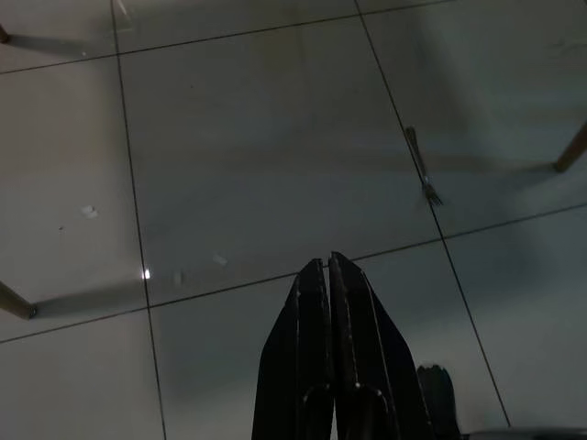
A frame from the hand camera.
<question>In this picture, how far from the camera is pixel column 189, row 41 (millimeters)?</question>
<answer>The camera is 884 millimeters from pixel column 189, row 41.</answer>
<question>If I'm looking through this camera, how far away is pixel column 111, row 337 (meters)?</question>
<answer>I'd estimate 0.676 meters.</answer>
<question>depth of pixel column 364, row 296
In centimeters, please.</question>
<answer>8.7 centimeters from the camera.</answer>
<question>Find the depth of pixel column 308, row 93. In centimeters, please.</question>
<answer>The depth is 87.0 centimeters.</answer>
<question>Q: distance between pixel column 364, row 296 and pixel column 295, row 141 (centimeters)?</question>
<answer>roughly 77.6 centimeters</answer>
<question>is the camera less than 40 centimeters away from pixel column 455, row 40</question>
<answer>No</answer>
